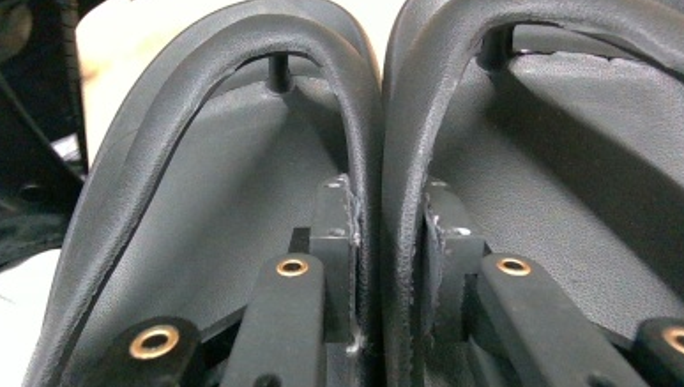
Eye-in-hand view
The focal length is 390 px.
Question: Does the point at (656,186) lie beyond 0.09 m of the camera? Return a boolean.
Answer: true

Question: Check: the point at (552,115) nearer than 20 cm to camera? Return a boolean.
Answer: true

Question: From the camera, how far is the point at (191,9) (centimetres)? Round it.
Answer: 32 cm

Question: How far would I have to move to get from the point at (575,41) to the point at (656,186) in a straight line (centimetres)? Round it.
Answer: 8 cm

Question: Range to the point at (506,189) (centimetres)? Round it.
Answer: 15 cm

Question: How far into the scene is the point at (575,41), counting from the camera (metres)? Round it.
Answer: 0.17 m

